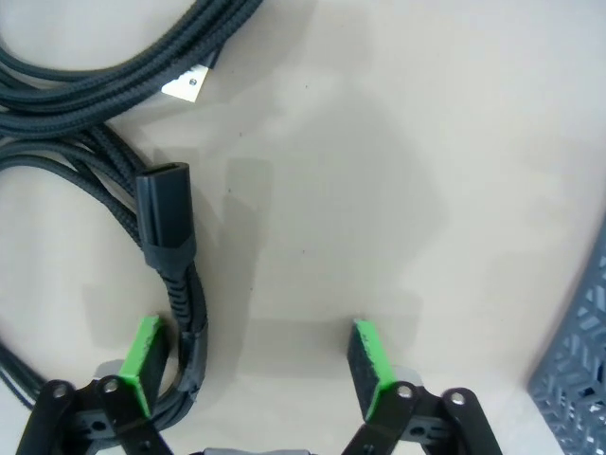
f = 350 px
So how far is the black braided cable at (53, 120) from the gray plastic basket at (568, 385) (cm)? They're about 28.3 cm apart.
